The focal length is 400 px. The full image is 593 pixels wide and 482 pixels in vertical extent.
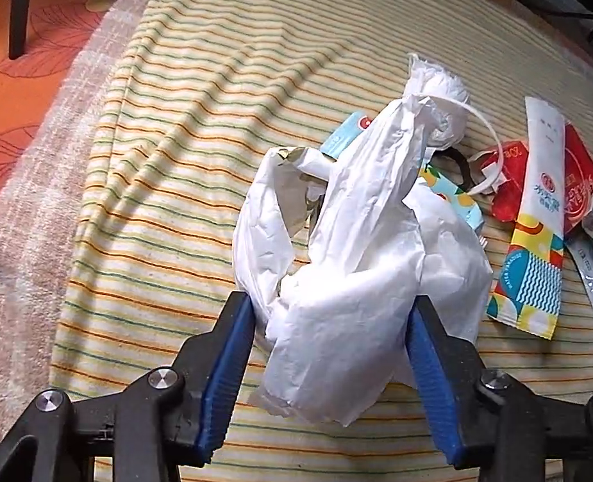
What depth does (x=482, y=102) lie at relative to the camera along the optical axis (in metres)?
0.285

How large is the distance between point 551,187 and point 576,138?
0.369ft

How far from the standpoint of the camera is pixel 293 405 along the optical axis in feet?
0.342

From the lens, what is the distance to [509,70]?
322 mm

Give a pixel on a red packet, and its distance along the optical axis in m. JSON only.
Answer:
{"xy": [578, 177], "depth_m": 0.258}

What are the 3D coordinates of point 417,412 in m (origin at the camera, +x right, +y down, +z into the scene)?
(0.058, 0.086, 0.176)

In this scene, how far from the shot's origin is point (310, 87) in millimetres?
237

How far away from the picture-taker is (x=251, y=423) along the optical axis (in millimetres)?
158

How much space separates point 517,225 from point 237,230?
16.9 cm

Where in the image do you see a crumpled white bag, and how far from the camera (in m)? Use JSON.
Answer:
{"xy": [357, 280], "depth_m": 0.105}

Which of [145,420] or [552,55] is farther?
[552,55]

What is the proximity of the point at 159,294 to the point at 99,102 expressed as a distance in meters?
0.119

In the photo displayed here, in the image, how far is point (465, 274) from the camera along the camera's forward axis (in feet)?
0.465

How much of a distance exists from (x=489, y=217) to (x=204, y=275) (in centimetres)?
17.9

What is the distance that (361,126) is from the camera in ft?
0.749

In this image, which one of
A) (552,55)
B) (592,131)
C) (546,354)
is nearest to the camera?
(546,354)

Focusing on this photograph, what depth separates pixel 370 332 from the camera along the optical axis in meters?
0.105

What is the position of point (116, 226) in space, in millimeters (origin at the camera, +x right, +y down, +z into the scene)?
(-83, -5, 170)

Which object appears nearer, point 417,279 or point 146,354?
point 417,279
